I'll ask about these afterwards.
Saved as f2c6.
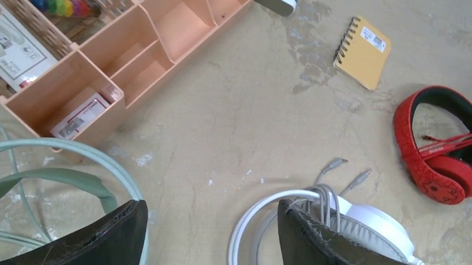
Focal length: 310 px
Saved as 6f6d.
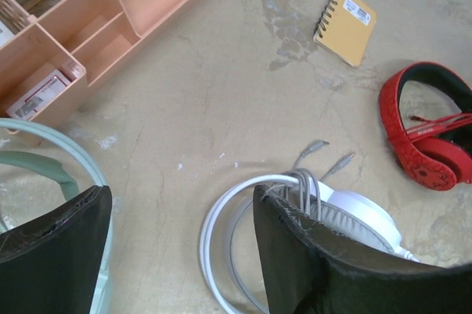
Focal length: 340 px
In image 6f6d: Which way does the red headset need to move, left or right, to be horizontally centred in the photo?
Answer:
Left.
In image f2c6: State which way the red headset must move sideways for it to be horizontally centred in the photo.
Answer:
Left.
